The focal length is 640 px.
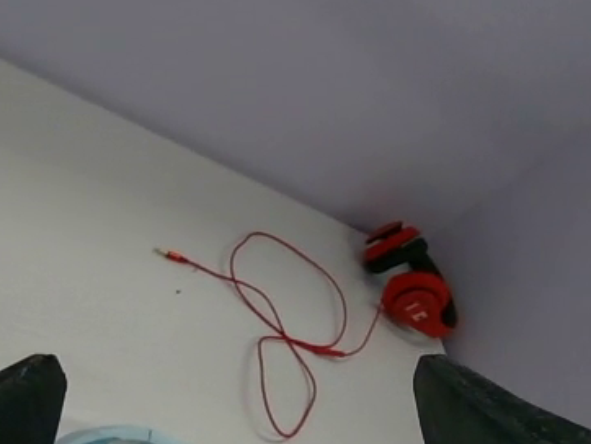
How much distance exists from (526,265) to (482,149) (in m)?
0.172

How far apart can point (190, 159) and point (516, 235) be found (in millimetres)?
481

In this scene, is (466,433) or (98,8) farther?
(98,8)

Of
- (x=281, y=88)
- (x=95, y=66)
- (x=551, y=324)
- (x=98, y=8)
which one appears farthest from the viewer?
(x=551, y=324)

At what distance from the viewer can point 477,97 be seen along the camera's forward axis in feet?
2.740

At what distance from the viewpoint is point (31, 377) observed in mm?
126

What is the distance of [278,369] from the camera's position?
2.102ft

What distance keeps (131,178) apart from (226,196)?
0.139 metres

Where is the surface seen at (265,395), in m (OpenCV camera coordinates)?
(-0.029, 0.168, 0.601)

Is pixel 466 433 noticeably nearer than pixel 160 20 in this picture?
Yes

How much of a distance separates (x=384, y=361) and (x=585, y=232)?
320 mm

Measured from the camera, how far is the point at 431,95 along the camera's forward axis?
81.5cm

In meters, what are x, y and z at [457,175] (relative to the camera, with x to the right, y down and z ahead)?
(0.232, -0.064, 0.942)

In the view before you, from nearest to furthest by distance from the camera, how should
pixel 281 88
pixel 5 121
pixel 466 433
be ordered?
1. pixel 466 433
2. pixel 5 121
3. pixel 281 88

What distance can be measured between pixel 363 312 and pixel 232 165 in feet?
0.831

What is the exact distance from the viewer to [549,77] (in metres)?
0.837

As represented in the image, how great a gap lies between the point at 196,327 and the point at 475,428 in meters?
0.508

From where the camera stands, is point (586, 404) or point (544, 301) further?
point (544, 301)

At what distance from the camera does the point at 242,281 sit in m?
0.690

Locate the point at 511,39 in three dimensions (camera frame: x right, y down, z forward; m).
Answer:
(0.250, -0.209, 0.781)

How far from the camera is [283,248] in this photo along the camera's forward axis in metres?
0.788

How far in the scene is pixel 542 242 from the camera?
2.953ft

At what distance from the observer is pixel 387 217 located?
97.7cm
